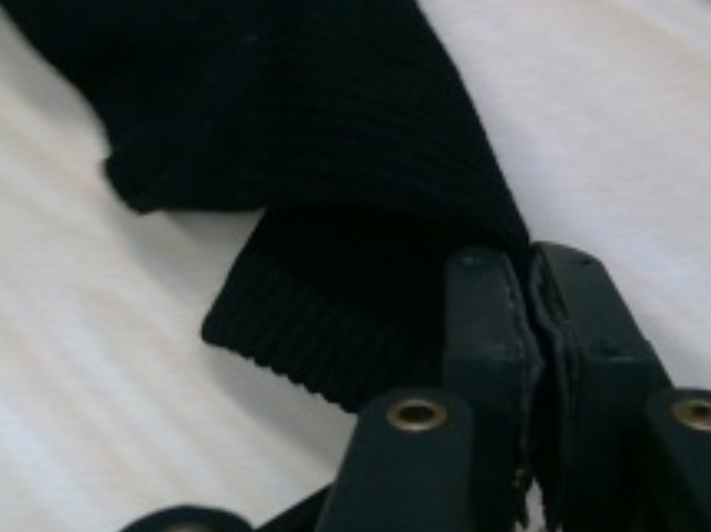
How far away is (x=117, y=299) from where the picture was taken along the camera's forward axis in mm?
154

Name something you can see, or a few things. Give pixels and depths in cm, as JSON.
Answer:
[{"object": "sock", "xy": [252, 44], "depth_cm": 15.2}]

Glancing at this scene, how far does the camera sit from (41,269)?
0.521ft

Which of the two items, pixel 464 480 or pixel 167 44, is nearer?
pixel 464 480

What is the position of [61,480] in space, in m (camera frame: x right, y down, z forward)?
(-0.054, 0.040, 0.143)

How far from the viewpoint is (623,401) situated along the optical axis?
0.073 meters

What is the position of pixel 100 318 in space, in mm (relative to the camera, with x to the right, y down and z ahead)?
(-50, 11, 153)

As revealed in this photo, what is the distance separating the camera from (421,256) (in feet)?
0.399

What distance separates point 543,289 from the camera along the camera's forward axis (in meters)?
0.097

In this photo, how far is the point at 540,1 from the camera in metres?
0.163

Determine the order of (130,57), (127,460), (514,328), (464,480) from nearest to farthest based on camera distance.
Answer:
(464,480), (514,328), (127,460), (130,57)

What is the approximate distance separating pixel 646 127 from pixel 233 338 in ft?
0.316

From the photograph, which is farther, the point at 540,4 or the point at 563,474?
the point at 540,4

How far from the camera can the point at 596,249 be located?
14.2 cm

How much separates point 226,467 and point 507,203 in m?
0.072

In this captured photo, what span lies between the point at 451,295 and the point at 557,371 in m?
0.018

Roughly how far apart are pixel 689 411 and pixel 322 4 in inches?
4.73

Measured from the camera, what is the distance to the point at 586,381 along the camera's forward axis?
7.4 centimetres
